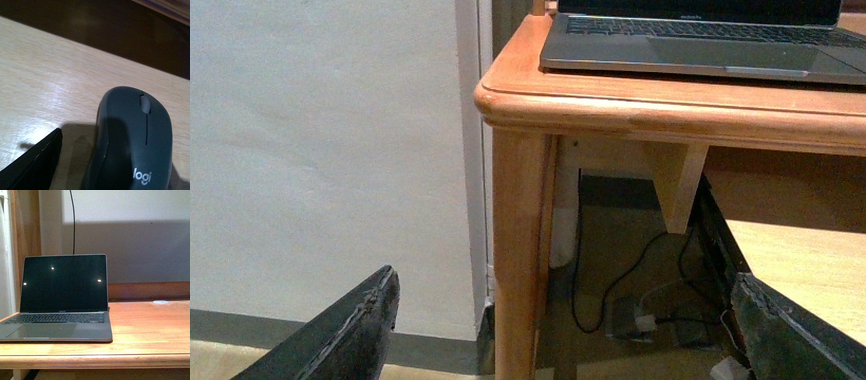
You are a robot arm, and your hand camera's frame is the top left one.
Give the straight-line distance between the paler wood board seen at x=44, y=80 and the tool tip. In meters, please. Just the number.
0.08
